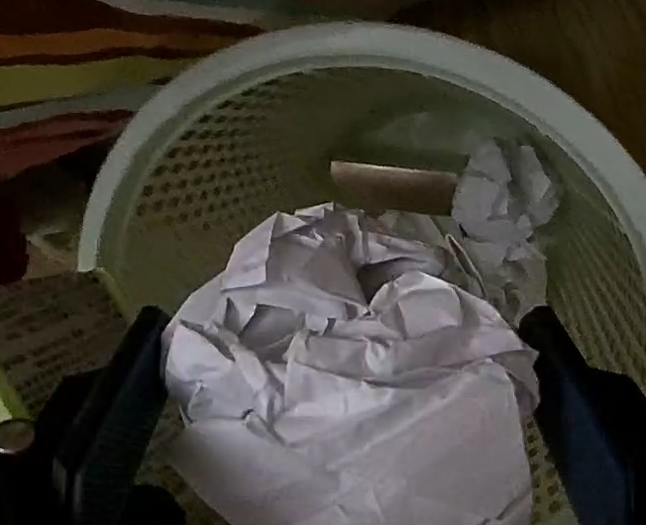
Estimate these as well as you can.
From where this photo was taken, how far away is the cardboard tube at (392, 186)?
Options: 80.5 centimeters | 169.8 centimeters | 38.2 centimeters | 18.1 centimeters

38.2 centimeters

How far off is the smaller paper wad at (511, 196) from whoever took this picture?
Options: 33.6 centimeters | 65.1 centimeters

33.6 centimeters

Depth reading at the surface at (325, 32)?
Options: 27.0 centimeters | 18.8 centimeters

18.8 centimeters

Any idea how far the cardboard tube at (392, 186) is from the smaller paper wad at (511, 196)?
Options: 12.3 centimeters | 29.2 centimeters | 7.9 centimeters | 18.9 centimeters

7.9 centimeters

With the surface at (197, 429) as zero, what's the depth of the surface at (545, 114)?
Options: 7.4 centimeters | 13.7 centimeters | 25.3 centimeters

7.4 centimeters

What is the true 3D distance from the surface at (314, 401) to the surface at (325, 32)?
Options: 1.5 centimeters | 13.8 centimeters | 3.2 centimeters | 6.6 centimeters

13.8 centimeters

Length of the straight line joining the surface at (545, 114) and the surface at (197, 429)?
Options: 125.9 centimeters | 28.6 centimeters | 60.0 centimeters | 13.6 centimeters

13.6 centimeters

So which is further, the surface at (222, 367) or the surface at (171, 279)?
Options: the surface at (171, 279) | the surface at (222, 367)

the surface at (171, 279)

